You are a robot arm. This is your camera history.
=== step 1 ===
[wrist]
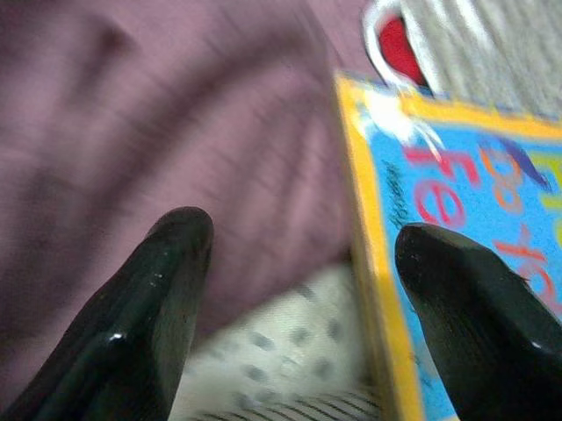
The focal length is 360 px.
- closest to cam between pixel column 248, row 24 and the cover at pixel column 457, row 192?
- Pixel column 248, row 24
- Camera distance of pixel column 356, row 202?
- 145mm
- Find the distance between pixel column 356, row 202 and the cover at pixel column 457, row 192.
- 54mm
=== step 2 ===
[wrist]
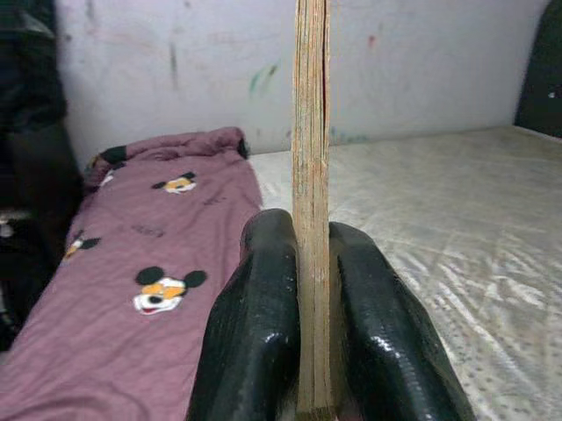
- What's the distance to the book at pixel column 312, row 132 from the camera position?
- 88mm
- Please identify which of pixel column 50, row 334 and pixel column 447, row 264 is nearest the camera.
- Pixel column 50, row 334
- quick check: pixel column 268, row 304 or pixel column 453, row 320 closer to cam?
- Pixel column 268, row 304
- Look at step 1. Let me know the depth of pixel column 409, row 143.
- 165mm
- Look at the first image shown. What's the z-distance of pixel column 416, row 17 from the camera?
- 235mm
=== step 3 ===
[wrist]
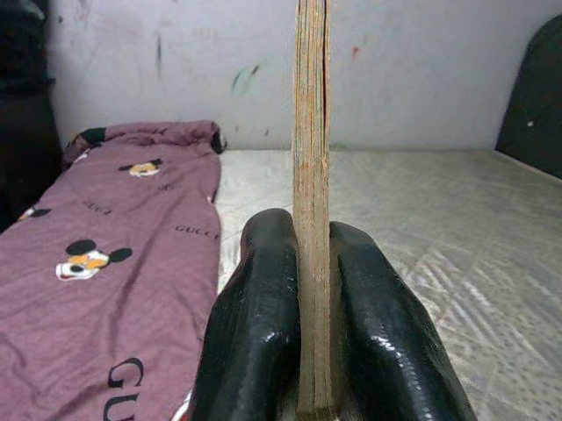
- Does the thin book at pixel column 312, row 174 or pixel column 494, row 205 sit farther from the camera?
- Pixel column 494, row 205
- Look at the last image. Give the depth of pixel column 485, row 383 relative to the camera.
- 518mm
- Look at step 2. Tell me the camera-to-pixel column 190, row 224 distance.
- 863mm
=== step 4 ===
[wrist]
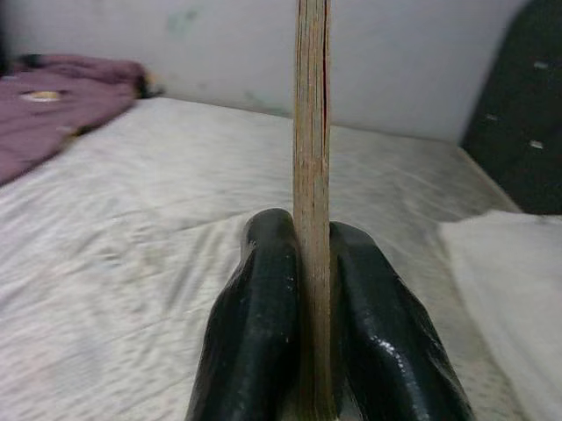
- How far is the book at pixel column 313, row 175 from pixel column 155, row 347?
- 475mm
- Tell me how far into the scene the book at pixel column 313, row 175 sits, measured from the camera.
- 80mm
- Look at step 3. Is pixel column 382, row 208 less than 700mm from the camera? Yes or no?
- No
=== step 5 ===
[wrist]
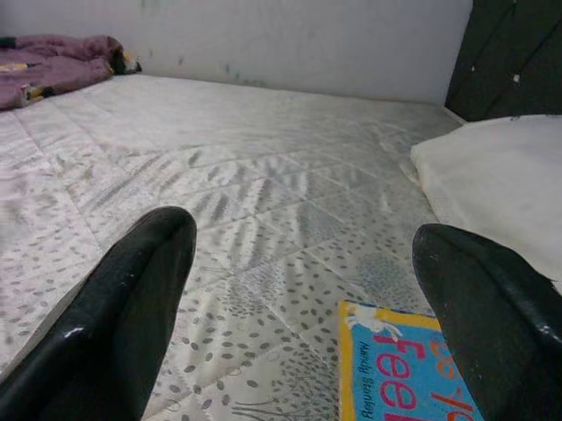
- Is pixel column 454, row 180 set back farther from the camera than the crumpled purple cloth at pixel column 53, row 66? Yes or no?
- No
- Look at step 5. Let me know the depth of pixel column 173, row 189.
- 559mm
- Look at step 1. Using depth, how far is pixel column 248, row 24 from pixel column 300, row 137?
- 43mm
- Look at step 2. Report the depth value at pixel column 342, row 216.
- 921mm
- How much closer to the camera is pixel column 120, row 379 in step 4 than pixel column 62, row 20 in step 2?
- 678mm
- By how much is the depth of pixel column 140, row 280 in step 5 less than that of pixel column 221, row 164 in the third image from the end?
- 1220mm
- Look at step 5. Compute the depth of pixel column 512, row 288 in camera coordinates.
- 65mm
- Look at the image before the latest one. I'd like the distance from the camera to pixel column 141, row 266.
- 602mm
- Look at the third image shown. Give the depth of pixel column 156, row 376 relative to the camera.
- 466mm
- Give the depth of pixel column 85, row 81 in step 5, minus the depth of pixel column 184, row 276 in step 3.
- 493mm
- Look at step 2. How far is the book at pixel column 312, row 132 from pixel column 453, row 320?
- 604mm
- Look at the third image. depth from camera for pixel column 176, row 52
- 1288mm
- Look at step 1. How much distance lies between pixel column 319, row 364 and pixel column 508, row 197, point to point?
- 122mm
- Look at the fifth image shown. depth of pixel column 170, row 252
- 84mm
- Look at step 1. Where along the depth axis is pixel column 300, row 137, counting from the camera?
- 136mm
